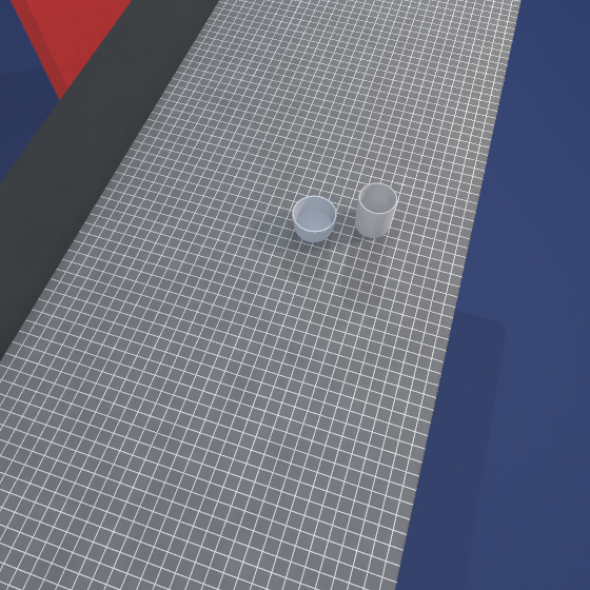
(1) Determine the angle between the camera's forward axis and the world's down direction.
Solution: Roughly 27°
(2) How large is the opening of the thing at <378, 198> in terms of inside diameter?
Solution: Roughly 6cm
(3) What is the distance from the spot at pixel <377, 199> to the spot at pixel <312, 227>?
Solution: Roughly 13cm
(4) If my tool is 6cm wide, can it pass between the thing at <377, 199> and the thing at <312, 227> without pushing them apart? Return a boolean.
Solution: False
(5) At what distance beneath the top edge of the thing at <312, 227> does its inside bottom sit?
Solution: Roughly 4cm
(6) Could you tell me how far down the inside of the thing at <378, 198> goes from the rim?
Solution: Roughly 8cm
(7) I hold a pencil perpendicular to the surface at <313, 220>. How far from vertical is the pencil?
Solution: Roughly 0°
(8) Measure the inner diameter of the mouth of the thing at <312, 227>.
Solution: Roughly 7cm
